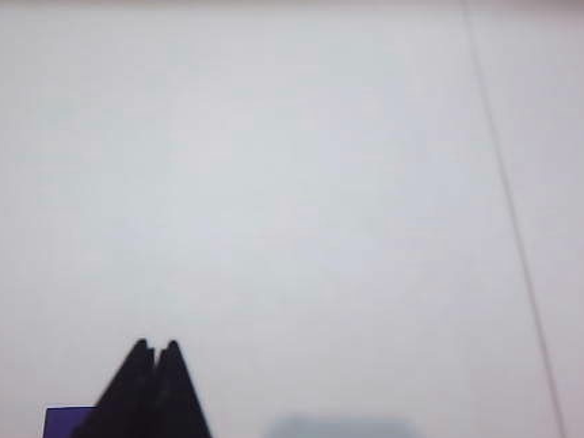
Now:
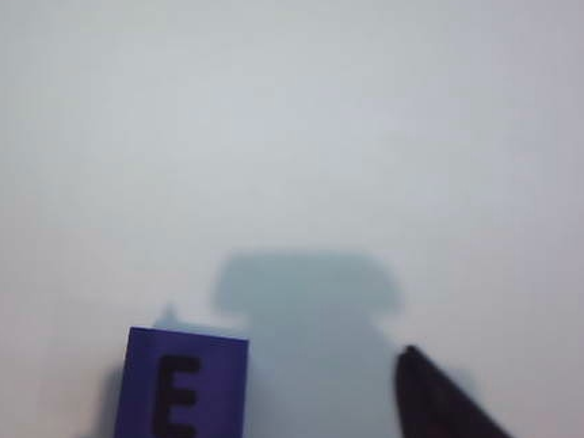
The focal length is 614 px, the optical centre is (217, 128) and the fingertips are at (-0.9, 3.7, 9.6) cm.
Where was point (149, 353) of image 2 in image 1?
[59, 426]
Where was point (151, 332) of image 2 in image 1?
[60, 410]
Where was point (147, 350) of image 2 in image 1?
[57, 424]
